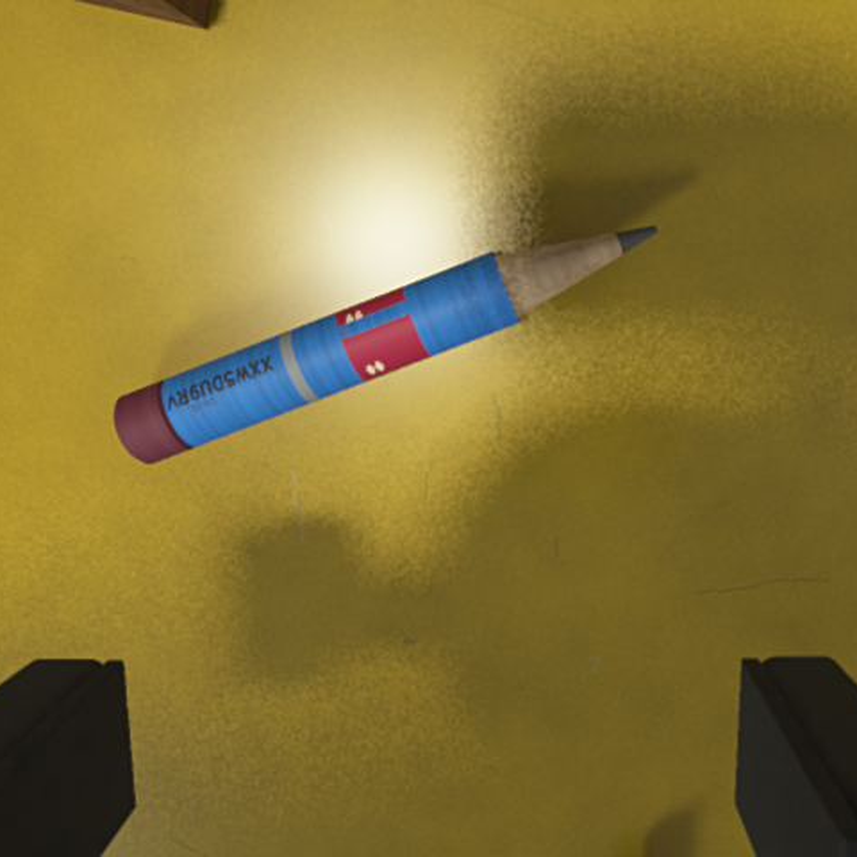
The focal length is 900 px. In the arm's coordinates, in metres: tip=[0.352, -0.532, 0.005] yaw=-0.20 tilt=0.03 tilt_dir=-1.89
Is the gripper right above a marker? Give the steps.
Marker: pixel (356, 345)
Spot straight below the gripper: (471, 530)
Offset right in the image: about -0.019 m
Offset up in the image: about 0.039 m
Image right, in the arm's axes = (cos(yaw), sin(yaw)) = (cos(-0.20), sin(-0.20)) = (0.980, -0.199)
Image up, in the arm's axes = (-sin(yaw), cos(yaw)) = (0.199, 0.980)
Move = offset right * image right + offset up * image up = -0.019 * (0.980, -0.199) + 0.039 * (0.199, 0.980) = (-0.011, 0.042) m
Target = tip + move = (0.352, -0.532) + (-0.011, 0.042) = (0.341, -0.490) m
Distance to move = sqrt((-0.011)^2 + 0.042^2) = 0.043 m
Lined up (within 0.02 m)? 0.043 >= 0.02, so no
